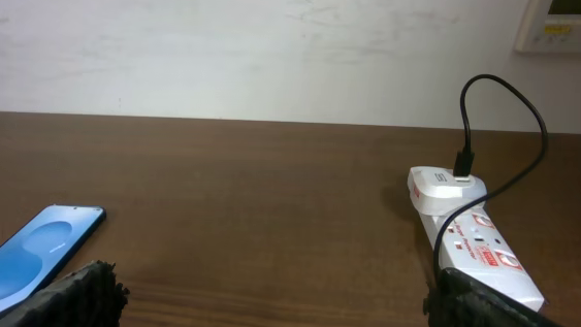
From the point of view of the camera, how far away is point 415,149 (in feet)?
1.804

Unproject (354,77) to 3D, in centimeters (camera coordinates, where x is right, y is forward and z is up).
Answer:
(11.1, 58.6, 14.9)

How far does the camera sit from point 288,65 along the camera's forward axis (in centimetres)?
58.0

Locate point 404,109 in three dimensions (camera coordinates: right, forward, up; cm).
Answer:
(20.5, 61.2, 9.7)

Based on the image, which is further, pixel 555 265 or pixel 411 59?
pixel 411 59

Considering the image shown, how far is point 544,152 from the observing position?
0.528 metres

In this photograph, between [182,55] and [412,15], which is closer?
[412,15]

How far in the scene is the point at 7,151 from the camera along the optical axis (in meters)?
0.507

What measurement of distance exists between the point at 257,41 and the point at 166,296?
0.426 metres

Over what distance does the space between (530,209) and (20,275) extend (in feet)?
1.805

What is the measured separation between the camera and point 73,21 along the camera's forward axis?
1.821ft

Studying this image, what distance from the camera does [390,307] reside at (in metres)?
0.286

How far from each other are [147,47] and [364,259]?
0.502m

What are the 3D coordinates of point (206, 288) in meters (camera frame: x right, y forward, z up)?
(-0.074, 0.296, -0.111)

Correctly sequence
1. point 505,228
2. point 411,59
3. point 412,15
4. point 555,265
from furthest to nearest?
point 411,59 > point 412,15 > point 505,228 > point 555,265

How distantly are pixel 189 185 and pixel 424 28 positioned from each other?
17.29 inches

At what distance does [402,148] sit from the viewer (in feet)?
1.812

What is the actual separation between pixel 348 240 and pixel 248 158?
0.706 ft

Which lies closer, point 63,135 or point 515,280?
point 515,280

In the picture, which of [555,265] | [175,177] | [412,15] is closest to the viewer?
[555,265]

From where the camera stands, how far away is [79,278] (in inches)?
3.07

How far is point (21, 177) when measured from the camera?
1.448 feet

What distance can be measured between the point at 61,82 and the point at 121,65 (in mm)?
131
